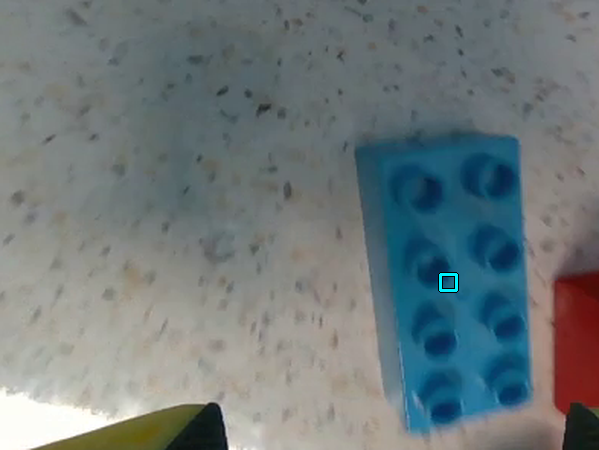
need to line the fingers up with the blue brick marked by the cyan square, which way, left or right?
Right.

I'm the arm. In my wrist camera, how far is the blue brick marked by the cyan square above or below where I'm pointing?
Up by 3 mm.

